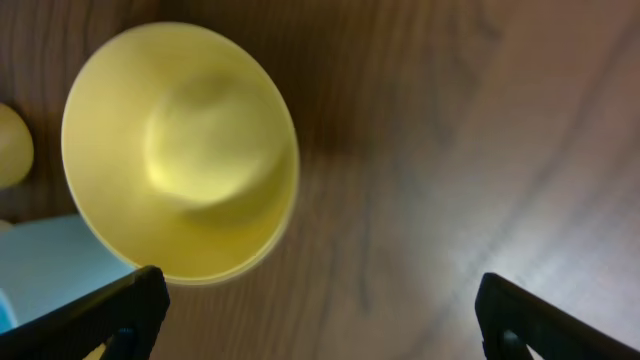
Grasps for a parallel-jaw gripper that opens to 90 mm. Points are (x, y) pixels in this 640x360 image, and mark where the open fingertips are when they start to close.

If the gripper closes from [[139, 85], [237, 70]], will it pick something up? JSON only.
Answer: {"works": false, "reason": "finger_hits_object"}

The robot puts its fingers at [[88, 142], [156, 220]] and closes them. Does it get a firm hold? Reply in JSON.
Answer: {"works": false, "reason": "finger_hits_object"}

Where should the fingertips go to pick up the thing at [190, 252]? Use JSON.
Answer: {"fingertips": [[175, 285], [176, 185]]}

